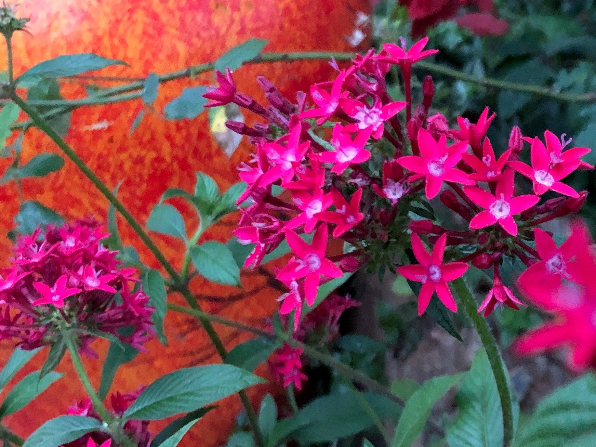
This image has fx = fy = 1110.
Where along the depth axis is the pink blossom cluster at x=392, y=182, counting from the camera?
0.246 metres.
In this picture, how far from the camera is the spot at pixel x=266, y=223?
0.255 metres.
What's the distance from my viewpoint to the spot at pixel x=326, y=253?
0.254 metres.
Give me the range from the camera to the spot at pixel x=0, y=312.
0.300 metres.
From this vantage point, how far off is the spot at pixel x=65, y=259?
0.292 metres.
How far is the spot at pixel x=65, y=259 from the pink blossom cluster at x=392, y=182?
0.101 metres.
